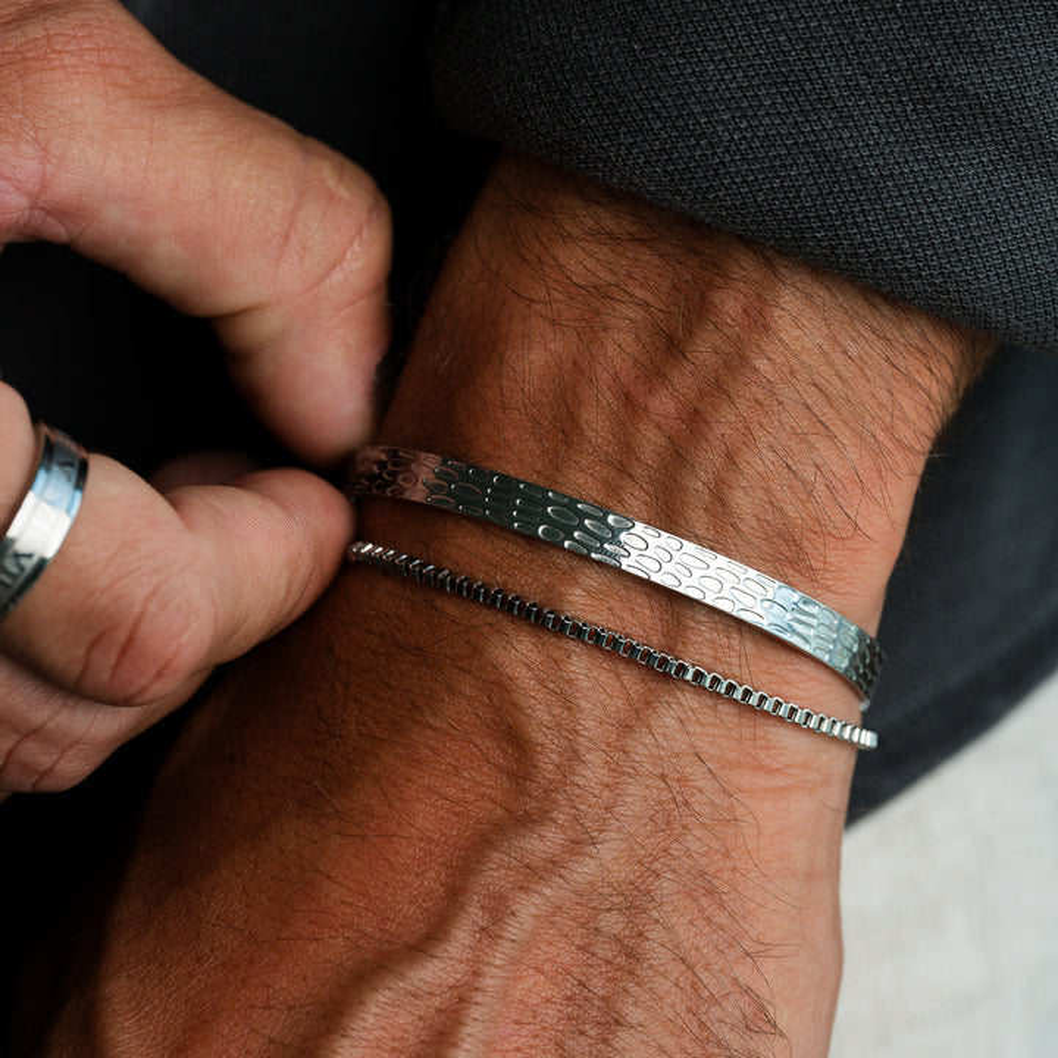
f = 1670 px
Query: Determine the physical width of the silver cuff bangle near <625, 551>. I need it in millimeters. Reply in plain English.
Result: The physical width of the silver cuff bangle near <625, 551> comes out to 5 millimeters.
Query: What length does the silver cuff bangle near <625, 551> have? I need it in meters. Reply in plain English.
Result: The object referred to as the silver cuff bangle near <625, 551> is roughly 0.062 meters long.
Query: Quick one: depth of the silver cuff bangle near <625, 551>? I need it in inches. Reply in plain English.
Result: In camera coordinates, the silver cuff bangle near <625, 551> has a depth of 7.2 inches.
